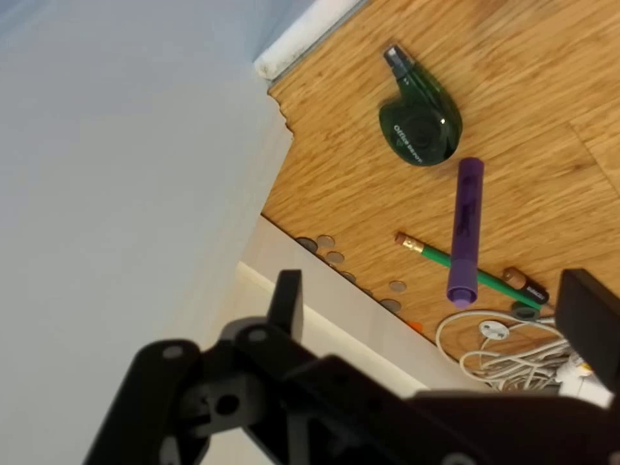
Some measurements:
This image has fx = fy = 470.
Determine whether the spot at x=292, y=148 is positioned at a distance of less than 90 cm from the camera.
Yep.
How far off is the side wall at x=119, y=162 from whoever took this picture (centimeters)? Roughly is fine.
26 cm.
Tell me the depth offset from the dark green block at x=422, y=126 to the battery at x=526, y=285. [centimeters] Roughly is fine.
10 cm.
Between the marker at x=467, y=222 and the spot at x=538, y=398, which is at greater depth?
The marker at x=467, y=222.
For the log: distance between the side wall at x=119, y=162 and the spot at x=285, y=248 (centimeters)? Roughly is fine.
21 cm.
